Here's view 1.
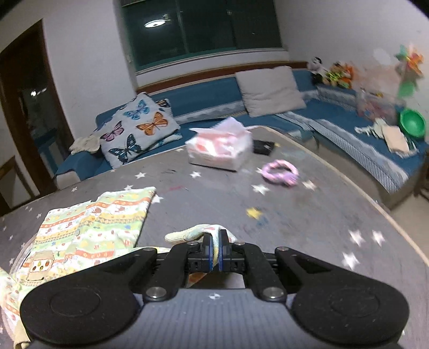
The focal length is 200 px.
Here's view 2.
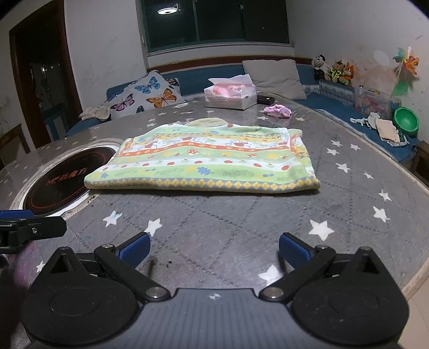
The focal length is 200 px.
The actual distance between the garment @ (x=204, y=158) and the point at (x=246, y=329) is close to 0.216 m.
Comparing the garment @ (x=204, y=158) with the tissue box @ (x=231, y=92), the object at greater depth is the tissue box.
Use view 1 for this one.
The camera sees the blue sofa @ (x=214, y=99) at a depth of 1.710 m.
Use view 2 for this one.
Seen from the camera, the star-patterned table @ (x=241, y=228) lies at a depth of 0.182 m.
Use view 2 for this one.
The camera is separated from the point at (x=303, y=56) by 2.121 m.
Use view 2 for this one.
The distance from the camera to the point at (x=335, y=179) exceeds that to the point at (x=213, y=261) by 0.066 m.
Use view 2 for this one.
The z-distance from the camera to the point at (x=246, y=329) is 0.041 m.
